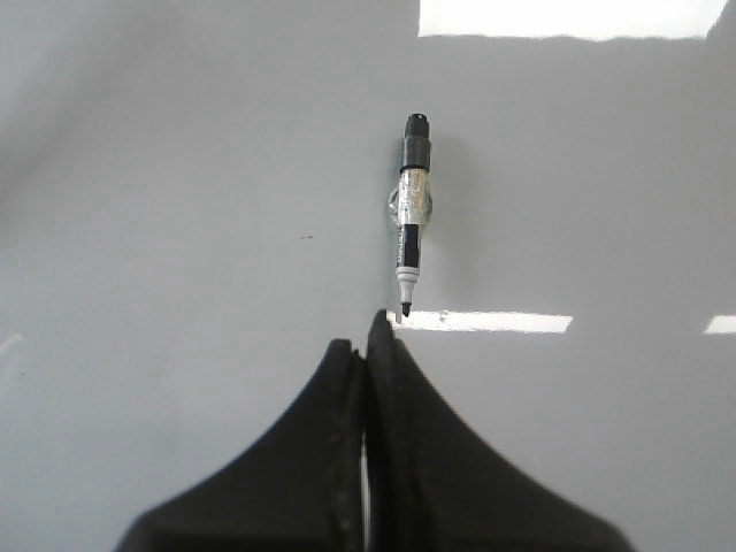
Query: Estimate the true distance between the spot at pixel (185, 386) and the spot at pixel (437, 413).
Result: approximately 30.0 centimeters
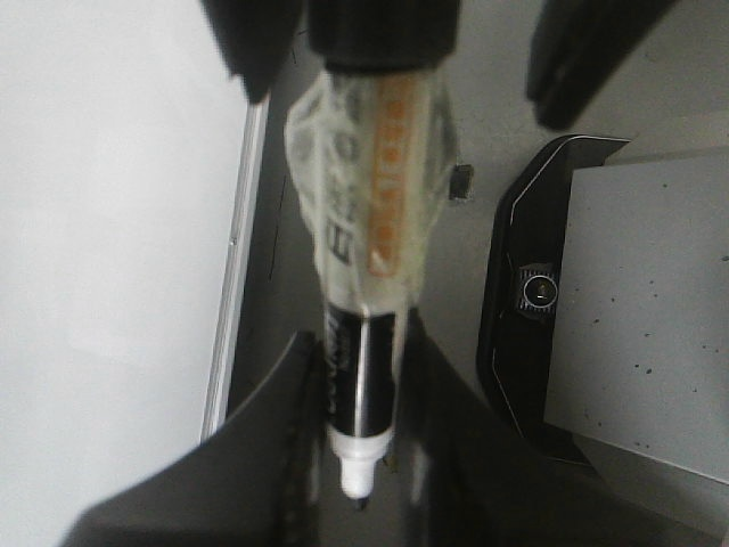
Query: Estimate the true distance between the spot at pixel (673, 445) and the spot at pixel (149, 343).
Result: approximately 49.1 centimeters
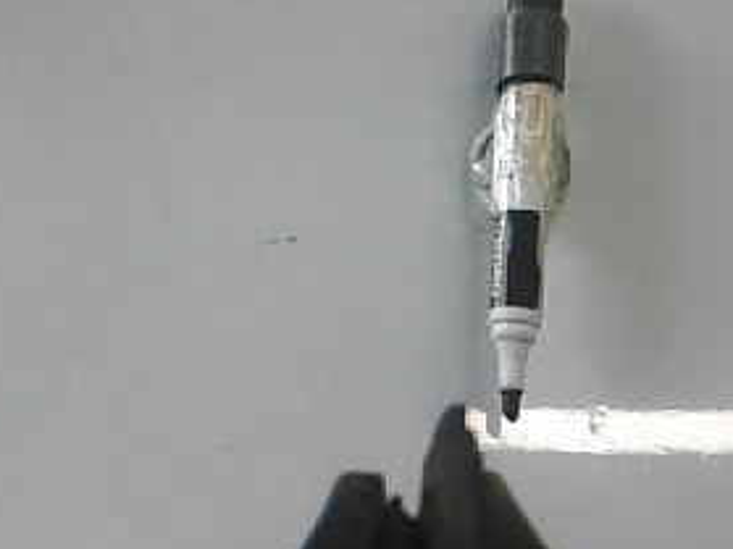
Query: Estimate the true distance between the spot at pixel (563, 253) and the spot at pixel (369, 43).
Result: approximately 8.7 centimeters
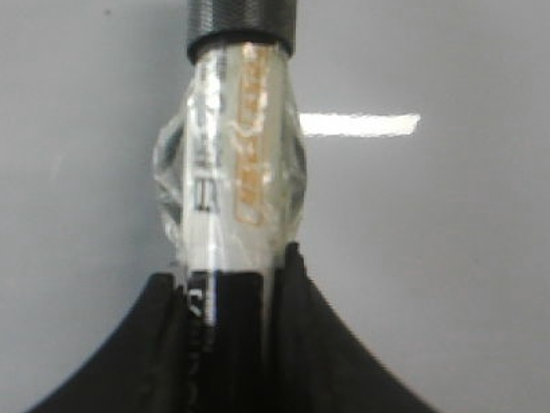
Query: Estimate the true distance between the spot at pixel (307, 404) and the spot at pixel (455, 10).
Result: approximately 11.6 centimeters
